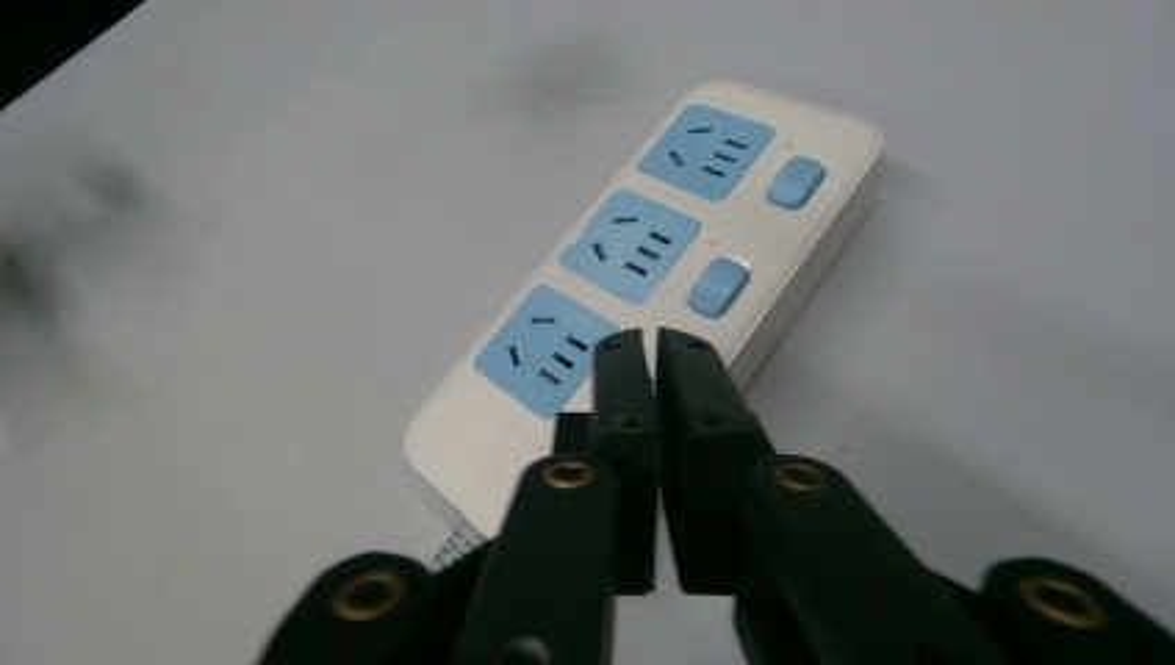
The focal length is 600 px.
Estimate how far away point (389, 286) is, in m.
0.25
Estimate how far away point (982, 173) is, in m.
0.20
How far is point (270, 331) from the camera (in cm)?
25.7
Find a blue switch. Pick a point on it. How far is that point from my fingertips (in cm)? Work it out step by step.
Where the fingertips would meet: at (634, 367), depth ≈ 11.2 cm
Blue switch: at (719, 284), depth ≈ 17.0 cm
Ahead = object depth - fingertip depth = 17.0 - 11.2 = 5.8 cm
Right of the fingertips ≈ 2.8 cm
Down from the fingertips ≈ -2.0 cm
Total distance = √(ahead² + right² + down²) = √(5.8² + 2.8² + (-2.0)²) = 6.7 cm
